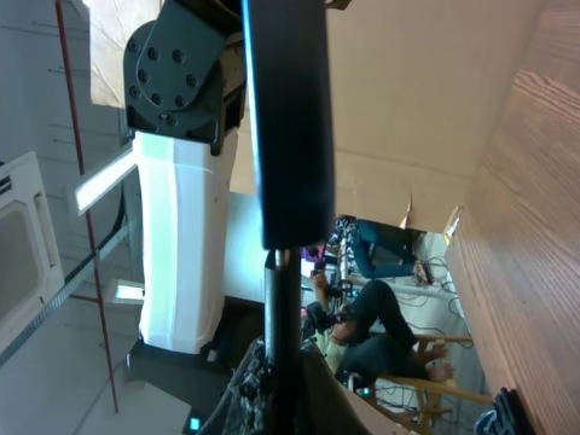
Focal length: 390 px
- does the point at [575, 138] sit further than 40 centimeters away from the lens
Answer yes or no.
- yes
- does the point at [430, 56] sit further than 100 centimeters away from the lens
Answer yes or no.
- no
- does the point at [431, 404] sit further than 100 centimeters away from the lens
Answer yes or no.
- yes
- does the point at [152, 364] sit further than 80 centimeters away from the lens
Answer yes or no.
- no
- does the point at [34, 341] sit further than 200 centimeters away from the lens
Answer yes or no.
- yes
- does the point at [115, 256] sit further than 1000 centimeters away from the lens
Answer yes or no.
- no
